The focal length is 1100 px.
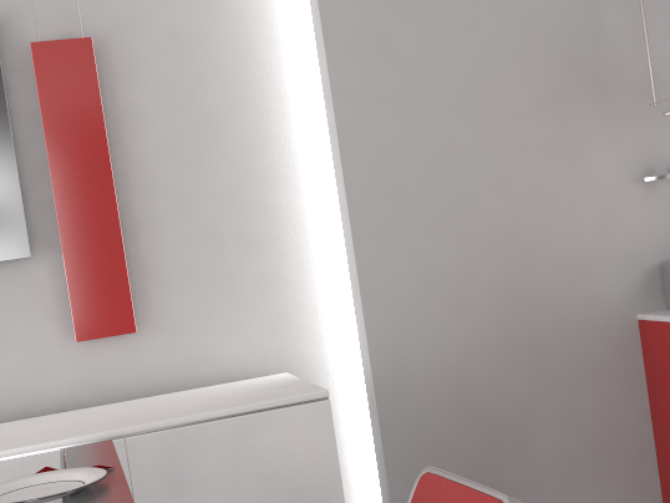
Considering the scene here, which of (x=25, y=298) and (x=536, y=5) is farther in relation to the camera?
(x=536, y=5)

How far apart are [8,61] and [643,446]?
103 inches

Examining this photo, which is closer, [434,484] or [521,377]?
[434,484]

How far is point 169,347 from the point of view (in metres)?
3.83

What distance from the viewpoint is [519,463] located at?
12.9 feet

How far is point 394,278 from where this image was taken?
382 centimetres

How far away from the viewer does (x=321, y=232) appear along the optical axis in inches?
156

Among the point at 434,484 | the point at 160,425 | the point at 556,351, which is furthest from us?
the point at 556,351

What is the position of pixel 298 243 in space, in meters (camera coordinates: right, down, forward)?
(-0.13, -0.03, 3.95)

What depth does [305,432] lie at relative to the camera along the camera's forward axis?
10.7 feet

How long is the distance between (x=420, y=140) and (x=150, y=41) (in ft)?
3.25

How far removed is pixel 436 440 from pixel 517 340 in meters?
0.46

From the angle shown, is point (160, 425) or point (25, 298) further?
point (25, 298)

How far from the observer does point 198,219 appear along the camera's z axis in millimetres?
3866

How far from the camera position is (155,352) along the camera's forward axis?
3.82 metres

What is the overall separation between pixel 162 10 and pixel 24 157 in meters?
0.69

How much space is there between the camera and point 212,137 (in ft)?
12.7

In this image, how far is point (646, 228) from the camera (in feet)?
13.3

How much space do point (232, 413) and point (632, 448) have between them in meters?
1.64

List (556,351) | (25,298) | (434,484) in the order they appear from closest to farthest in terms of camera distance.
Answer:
(434,484) → (25,298) → (556,351)

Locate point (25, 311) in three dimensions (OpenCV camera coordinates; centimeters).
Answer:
(-103, 20, 372)

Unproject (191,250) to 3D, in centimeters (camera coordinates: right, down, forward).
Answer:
(-50, 0, 386)

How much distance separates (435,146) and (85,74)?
3.97 ft
